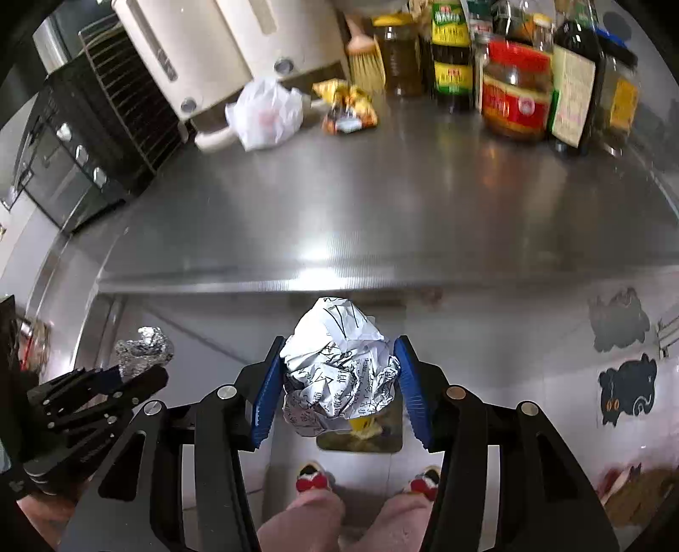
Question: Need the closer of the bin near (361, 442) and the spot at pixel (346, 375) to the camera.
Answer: the spot at pixel (346, 375)

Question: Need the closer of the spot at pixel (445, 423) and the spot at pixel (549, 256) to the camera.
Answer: the spot at pixel (445, 423)

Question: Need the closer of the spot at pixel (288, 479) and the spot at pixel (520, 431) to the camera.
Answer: the spot at pixel (520, 431)

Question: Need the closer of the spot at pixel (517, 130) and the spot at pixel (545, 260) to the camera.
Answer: the spot at pixel (545, 260)

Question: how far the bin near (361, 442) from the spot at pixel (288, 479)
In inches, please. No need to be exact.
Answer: approximately 19 inches

